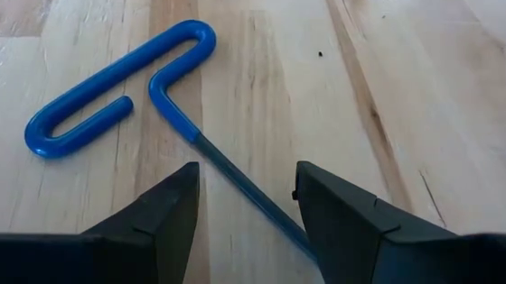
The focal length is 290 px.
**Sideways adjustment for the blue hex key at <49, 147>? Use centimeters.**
left: 8.4

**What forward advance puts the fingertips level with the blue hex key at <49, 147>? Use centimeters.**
1.5

